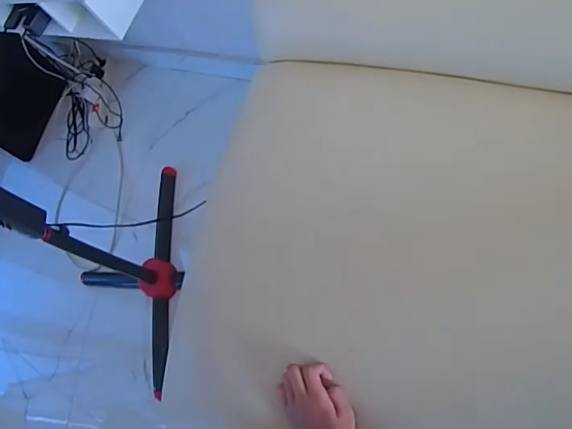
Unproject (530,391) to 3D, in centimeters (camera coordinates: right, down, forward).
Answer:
(27.3, 22.7, 52.4)

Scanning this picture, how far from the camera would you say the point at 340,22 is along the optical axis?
78.1 cm

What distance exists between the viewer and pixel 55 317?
53.54 inches

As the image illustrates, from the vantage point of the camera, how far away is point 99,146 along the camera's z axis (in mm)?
1508

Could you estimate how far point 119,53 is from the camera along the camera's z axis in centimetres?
152.5

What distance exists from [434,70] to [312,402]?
0.521m

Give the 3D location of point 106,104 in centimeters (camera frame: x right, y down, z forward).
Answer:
(-59.2, -31.3, 150.0)

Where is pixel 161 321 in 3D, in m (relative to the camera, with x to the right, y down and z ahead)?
(-0.325, 0.271, 1.213)

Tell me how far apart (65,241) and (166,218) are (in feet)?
1.246

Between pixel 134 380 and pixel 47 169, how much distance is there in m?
0.777

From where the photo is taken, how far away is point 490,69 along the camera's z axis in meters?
0.682

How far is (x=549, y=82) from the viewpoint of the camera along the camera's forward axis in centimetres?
63.4

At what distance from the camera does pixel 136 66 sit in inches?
60.12

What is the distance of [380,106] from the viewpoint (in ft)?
2.500

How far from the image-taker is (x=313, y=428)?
1.960 ft
